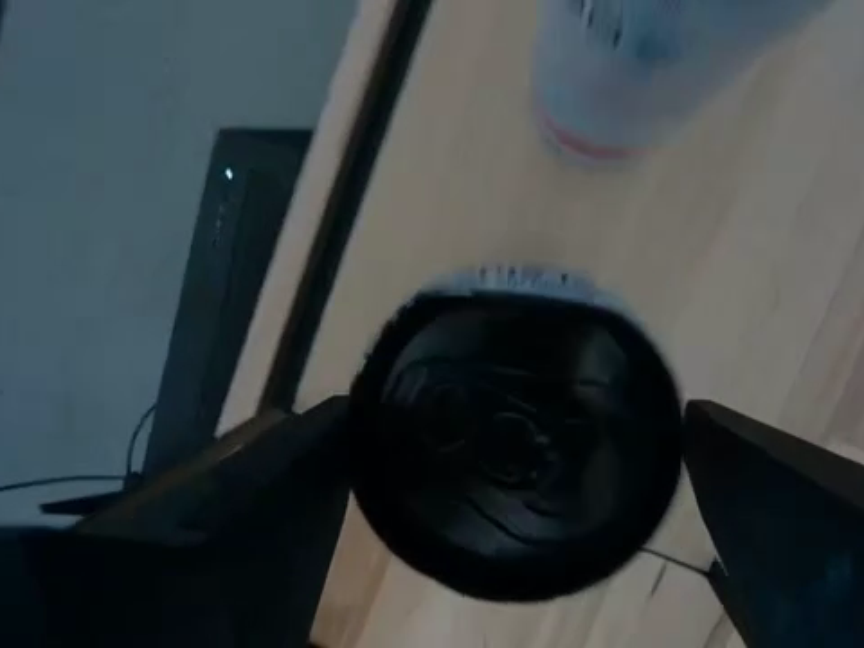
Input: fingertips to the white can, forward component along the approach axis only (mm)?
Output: 26 mm
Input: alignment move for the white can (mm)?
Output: right by 19 mm; up by 67 mm
